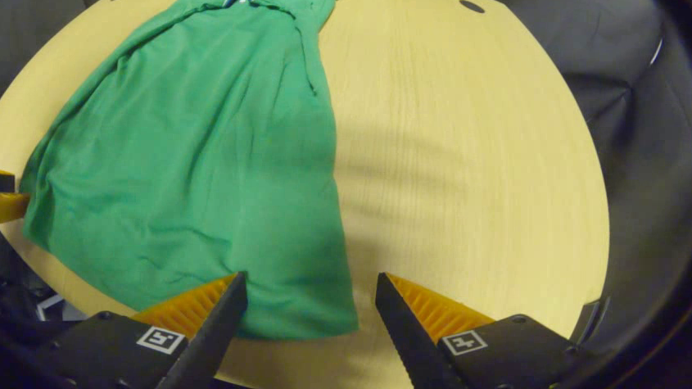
In this image, the point at 217,119 is behind the point at 172,179 by roughly 25 millimeters.
Measured from the camera, the closer of the point at 406,324 and the point at 247,128 is the point at 406,324.
Between the point at 467,28 and the point at 256,325, the greater distance from the camera belongs to the point at 467,28.
The distance of the point at 172,179 from the point at 467,28 is about 444 millimeters.
From the lens, the point at 170,5 is about 224 millimeters away.
